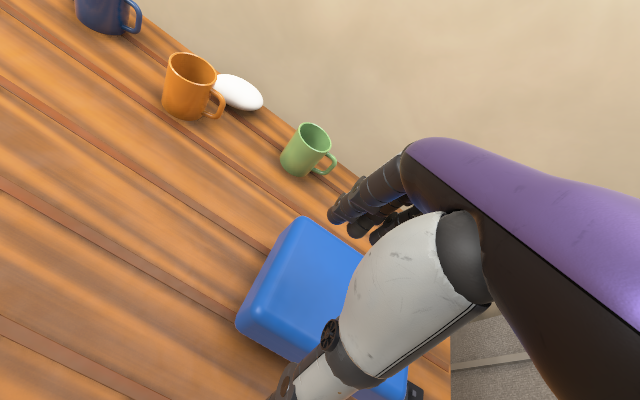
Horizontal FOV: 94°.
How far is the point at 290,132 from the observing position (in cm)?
77.7

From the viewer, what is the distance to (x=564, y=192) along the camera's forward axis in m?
0.096

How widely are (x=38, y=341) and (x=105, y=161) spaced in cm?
26.9

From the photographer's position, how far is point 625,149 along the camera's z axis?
0.842 metres

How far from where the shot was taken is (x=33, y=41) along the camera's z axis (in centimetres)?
53.0

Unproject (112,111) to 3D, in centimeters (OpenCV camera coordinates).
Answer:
(-37.3, -15.9, 54.1)

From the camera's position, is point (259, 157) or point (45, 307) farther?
point (259, 157)

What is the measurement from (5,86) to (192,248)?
375mm

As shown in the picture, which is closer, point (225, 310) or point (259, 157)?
point (225, 310)

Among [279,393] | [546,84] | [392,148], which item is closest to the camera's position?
[279,393]

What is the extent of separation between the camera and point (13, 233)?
381 mm

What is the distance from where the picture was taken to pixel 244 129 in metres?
0.694

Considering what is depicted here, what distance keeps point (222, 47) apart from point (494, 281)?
1.114 metres

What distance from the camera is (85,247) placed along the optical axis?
1.358ft

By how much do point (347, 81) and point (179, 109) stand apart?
0.548 m

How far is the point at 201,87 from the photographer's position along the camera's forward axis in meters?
0.555

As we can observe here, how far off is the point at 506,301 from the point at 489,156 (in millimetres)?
70

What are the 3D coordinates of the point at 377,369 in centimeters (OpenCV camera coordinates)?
(2.7, 8.0, 14.3)

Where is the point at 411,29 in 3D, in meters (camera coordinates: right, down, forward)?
(0.245, -0.457, 0.807)

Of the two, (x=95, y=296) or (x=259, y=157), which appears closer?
(x=95, y=296)

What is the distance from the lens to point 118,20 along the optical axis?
61.0cm

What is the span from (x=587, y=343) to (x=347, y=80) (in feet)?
3.176

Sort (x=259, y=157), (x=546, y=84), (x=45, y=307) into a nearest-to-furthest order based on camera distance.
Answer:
(x=45, y=307), (x=259, y=157), (x=546, y=84)
